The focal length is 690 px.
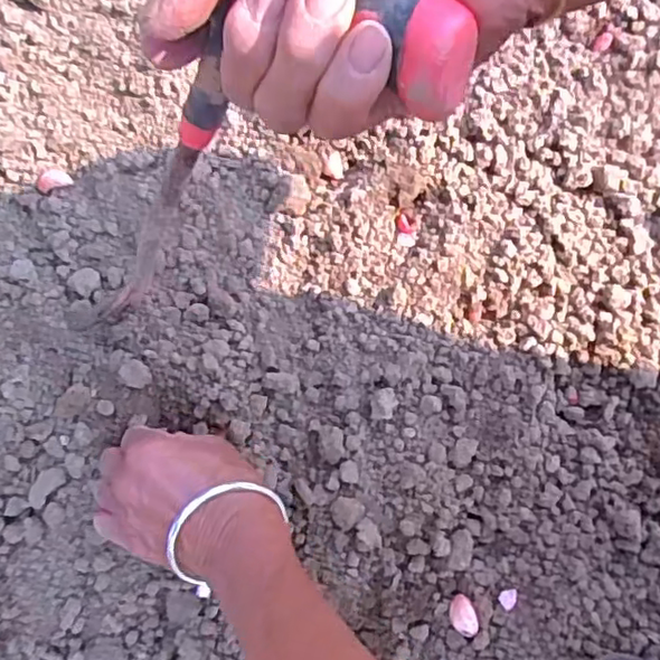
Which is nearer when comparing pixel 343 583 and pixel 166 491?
pixel 166 491

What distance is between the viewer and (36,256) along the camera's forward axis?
0.51 meters

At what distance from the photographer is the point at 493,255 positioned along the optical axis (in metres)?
0.50

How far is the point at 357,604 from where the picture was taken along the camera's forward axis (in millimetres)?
428

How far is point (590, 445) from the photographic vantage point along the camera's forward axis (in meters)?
0.46

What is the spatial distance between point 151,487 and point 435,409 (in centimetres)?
19.4

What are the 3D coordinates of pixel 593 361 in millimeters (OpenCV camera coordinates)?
(179, 22, 471)

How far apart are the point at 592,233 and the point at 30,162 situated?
42.2 cm

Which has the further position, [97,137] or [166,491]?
[97,137]

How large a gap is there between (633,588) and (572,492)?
0.224ft

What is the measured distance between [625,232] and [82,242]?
396 mm

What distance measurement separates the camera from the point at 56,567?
1.443 ft

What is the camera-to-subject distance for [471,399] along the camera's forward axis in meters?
0.47

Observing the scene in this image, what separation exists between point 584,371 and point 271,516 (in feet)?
0.78

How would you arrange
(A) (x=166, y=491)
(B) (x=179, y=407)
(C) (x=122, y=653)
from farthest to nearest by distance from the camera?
1. (B) (x=179, y=407)
2. (C) (x=122, y=653)
3. (A) (x=166, y=491)

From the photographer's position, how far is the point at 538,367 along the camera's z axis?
0.46 metres

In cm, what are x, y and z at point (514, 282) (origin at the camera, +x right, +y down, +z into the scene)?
(13.0, -3.4, 48.9)

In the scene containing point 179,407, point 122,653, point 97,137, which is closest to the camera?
point 122,653

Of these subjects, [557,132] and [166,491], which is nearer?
[166,491]

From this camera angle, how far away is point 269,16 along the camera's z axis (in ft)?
0.65

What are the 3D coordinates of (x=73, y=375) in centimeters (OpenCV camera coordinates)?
(-17.4, 3.1, 46.9)

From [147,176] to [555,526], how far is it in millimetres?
381

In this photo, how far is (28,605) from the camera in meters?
0.43
